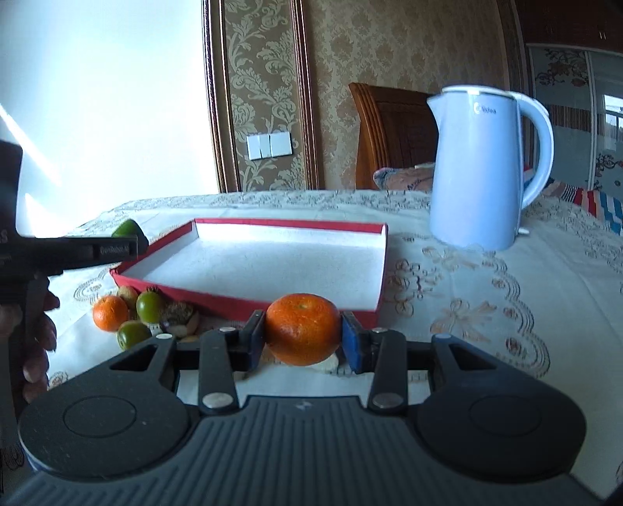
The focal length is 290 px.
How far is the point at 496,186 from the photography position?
1.083 feet

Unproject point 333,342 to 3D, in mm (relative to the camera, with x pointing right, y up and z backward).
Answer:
(14, -44, -129)

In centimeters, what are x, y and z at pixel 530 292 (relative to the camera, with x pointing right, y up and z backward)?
(26.2, -5.2, -25.4)

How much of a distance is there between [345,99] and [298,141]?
0.341 meters

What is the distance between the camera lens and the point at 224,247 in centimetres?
43.5

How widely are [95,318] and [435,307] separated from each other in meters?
0.357

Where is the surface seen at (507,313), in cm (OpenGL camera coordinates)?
(20.5, -6.8, -23.2)

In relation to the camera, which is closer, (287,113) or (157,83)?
(157,83)

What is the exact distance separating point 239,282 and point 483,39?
8.518ft

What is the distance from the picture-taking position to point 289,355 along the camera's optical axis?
12.6 cm

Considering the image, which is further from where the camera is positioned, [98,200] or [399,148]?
[399,148]

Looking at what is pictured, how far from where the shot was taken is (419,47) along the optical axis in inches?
50.95

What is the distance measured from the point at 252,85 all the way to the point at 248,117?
126mm

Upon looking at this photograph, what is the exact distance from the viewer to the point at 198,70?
86.2cm

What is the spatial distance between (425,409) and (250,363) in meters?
0.064

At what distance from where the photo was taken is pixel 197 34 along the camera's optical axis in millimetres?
805

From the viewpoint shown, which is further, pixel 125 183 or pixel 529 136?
pixel 529 136

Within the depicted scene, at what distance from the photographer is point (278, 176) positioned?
112.3cm

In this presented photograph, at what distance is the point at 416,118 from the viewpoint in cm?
130.8

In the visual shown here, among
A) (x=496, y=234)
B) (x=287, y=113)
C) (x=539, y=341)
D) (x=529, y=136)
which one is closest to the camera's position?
(x=539, y=341)

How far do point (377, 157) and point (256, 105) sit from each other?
55.5 cm

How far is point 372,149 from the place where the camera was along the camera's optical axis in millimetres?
1185

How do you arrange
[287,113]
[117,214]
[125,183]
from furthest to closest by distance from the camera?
[287,113] > [125,183] > [117,214]
